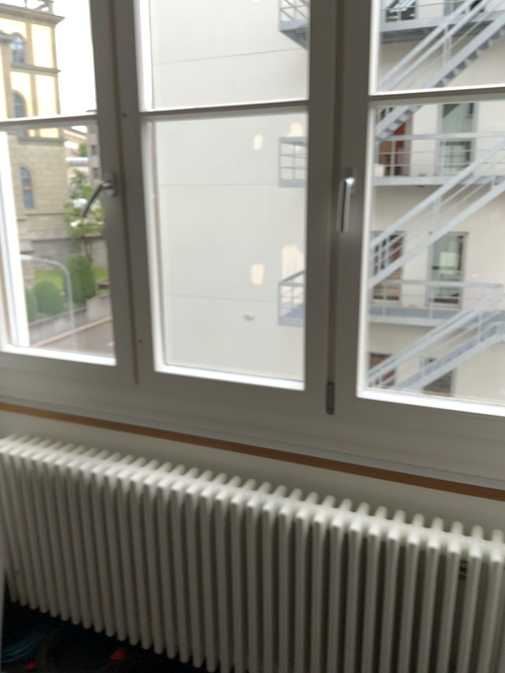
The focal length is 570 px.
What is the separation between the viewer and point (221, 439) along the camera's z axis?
170cm

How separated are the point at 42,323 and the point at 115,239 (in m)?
0.80

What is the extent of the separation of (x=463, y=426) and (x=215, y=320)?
2.45 meters

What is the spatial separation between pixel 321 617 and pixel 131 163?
4.40 feet

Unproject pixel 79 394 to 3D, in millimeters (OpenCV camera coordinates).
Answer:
(-577, 219, 1896)

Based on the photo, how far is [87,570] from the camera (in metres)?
1.84

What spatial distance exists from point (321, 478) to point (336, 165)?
2.73ft

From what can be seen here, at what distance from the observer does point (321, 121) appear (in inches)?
52.3

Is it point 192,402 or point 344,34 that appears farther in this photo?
point 192,402

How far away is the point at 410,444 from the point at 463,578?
34cm

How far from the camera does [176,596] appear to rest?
171cm

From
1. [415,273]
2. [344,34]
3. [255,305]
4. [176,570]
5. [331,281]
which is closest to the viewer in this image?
[344,34]

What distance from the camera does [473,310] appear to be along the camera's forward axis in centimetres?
303

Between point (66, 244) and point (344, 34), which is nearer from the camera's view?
point (344, 34)

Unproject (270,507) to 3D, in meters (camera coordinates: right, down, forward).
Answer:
(0.05, 0.47, 1.50)

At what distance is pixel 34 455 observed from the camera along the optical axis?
1.83 metres

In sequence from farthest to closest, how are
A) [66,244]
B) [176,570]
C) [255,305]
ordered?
[255,305], [66,244], [176,570]

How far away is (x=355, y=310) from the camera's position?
4.71 ft

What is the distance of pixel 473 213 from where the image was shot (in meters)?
2.70

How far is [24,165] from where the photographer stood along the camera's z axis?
82.4 inches

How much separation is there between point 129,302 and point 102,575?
885mm

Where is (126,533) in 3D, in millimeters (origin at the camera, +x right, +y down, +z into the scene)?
(-382, 625, 1730)

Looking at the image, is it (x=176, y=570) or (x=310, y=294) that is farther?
(x=176, y=570)
